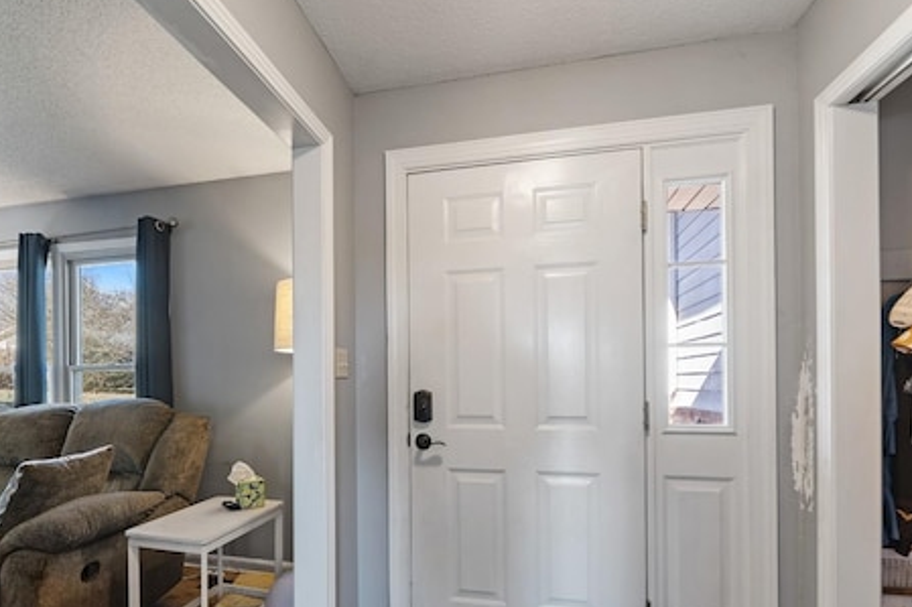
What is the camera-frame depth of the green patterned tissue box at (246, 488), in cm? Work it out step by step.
Opposite edges: (243, 461), (243, 510)
Physical span parallel to the image plane ≈ 23.0 cm
Apparent span = 510 − 461 = 49 px
Focal length ≈ 480 px
Depth = focal length × physical span ÷ apparent span = 480 × 23.0 ÷ 49 = 225.3 cm
